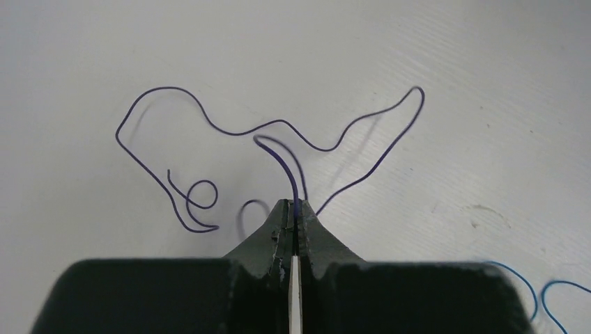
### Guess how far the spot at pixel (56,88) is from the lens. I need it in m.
It's about 0.266 m away.

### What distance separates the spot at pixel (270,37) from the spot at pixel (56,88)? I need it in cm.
Estimated: 19.6 cm.

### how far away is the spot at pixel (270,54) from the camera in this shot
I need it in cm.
I'd estimate 26.6 cm.

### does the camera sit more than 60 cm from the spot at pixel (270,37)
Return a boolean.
false

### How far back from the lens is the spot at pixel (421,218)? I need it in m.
0.254 m or so.

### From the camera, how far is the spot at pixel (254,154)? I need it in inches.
I'd estimate 10.2 in.

